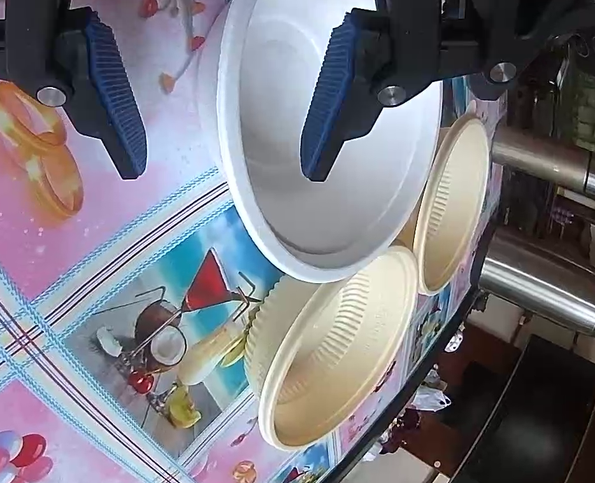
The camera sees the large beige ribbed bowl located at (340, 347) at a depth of 0.285m.
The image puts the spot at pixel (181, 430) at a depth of 0.196m.
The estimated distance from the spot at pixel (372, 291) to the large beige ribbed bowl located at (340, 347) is 0.050m.
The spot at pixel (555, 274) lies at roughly 0.546m from the camera.
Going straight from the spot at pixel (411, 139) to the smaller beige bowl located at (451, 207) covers 0.177m.
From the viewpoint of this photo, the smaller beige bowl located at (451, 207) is 0.343m away.
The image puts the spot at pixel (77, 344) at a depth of 0.132m.
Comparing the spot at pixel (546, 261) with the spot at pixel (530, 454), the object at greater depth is the spot at pixel (530, 454).
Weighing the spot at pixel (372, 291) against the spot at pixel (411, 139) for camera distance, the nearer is the spot at pixel (411, 139).
